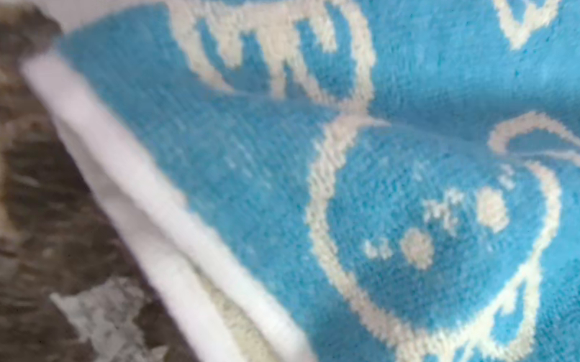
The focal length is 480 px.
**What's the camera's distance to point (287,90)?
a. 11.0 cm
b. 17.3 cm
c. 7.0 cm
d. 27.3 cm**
a

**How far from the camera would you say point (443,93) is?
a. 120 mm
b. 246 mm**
a

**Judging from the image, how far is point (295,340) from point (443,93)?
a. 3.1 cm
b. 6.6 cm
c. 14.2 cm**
b

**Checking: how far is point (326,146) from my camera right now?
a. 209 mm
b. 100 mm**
b

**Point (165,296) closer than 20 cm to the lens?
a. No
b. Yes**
b

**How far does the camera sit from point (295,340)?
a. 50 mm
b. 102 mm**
b

